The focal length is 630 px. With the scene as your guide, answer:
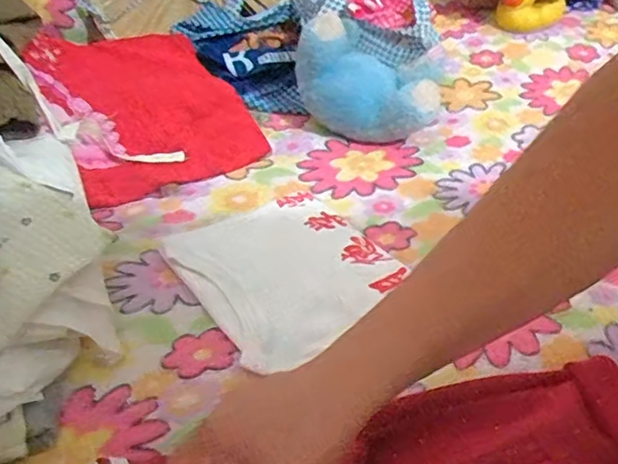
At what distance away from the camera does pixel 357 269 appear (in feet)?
2.02

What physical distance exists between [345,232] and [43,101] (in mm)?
397

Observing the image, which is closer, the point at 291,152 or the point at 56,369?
the point at 56,369

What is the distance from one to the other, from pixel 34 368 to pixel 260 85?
53.4 cm

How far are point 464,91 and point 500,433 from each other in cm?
58.4

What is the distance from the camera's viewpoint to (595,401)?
49.4 centimetres

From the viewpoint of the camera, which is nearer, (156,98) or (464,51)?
(156,98)

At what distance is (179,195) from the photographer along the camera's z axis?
726 millimetres

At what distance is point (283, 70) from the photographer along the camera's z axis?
35.82 inches

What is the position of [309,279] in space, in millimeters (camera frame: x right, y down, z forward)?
(0, 46, 609)

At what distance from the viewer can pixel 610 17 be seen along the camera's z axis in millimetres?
1146

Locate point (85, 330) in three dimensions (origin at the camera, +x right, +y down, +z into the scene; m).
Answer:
(-0.184, 0.081, 0.519)

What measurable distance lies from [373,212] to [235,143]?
0.671 ft

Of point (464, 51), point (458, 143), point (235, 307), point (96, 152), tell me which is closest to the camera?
point (235, 307)

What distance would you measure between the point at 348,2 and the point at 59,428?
664mm

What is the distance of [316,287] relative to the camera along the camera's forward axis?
1.970 feet

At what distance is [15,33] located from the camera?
776 mm

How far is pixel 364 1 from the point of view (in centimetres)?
88.9

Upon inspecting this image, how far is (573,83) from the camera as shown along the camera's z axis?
0.95m

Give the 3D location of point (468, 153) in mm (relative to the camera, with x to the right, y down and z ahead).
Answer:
(203, -100, 804)

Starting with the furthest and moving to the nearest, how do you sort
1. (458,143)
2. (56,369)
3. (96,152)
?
(458,143)
(96,152)
(56,369)

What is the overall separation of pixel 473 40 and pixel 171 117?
0.53 metres

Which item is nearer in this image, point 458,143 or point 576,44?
point 458,143
